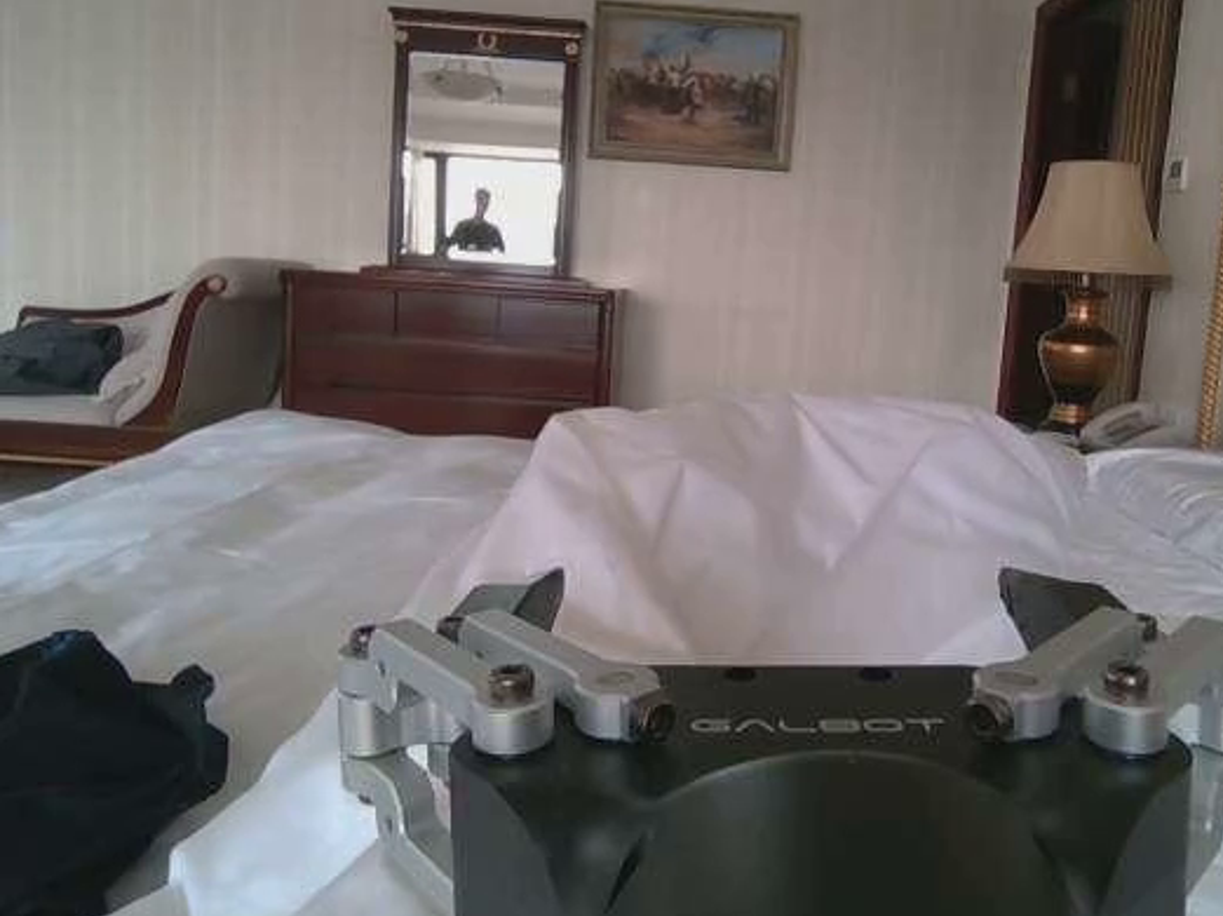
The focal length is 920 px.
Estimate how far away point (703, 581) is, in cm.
47.9
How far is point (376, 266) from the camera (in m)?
3.533
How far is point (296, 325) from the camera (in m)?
3.171
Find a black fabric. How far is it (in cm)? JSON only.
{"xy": [55, 355], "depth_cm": 308.9}
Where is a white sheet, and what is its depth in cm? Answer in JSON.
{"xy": [832, 531], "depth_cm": 58.6}
